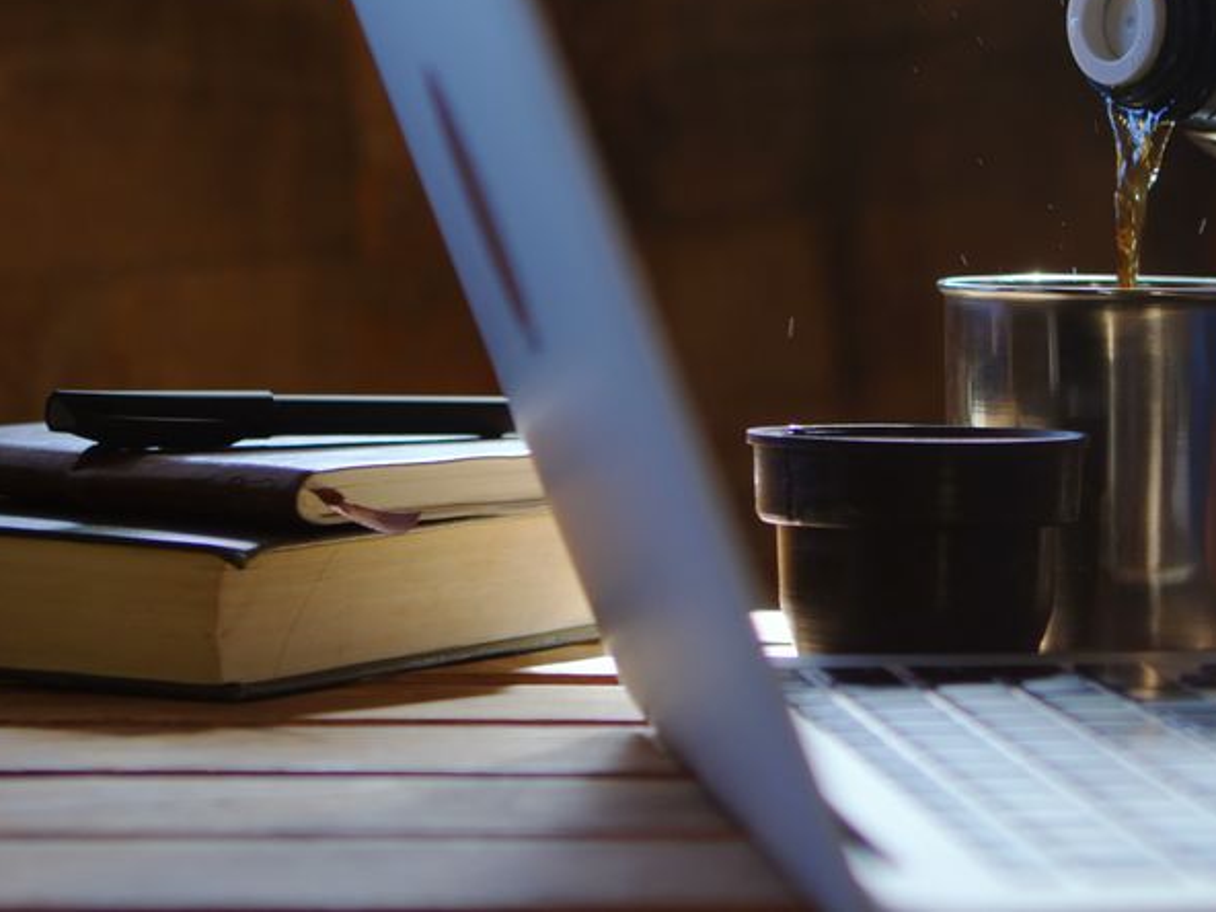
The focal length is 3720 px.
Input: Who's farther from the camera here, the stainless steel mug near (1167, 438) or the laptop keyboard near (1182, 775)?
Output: That would be the stainless steel mug.
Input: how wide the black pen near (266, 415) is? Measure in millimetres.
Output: About 10 millimetres.
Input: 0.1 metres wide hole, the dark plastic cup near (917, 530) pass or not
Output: Yep
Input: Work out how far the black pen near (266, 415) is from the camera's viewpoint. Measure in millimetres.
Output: It's 960 millimetres away.
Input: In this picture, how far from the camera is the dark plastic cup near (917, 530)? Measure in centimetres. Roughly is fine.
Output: Roughly 89 centimetres from the viewpoint.
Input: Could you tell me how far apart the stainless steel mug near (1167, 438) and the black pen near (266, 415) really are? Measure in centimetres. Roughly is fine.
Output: Around 23 centimetres, point to point.
